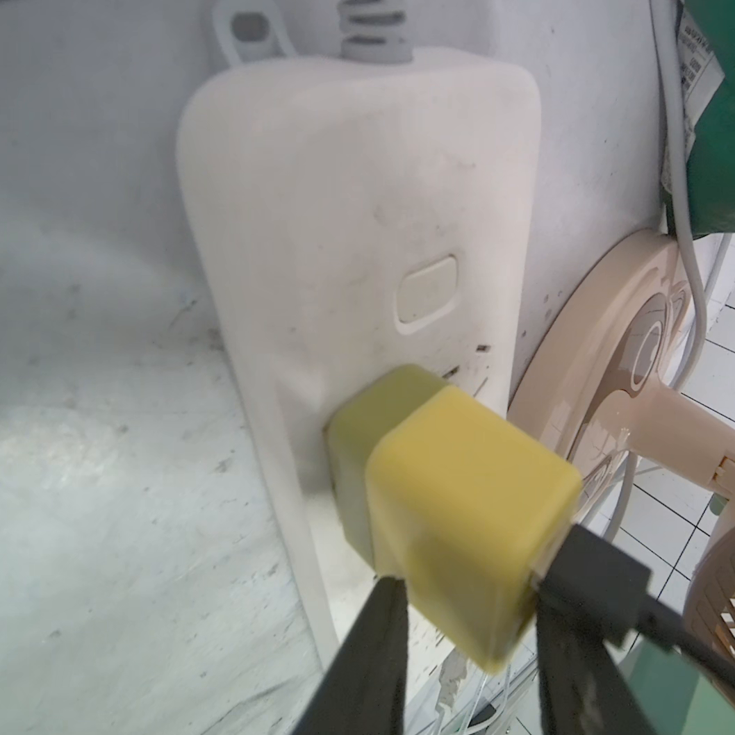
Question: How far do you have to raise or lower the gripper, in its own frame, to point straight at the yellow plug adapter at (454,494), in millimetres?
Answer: Estimate: 30mm up.

